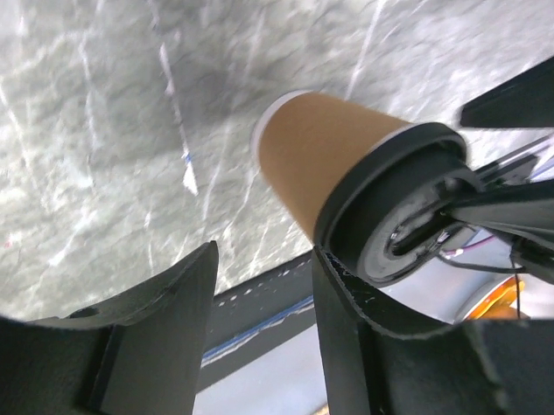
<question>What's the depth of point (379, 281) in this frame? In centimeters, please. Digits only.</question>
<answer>16.5</answer>
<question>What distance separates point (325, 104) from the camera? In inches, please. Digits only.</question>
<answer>7.2</answer>
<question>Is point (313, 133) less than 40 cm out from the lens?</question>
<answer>Yes</answer>
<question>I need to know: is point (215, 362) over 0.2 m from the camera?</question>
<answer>Yes</answer>
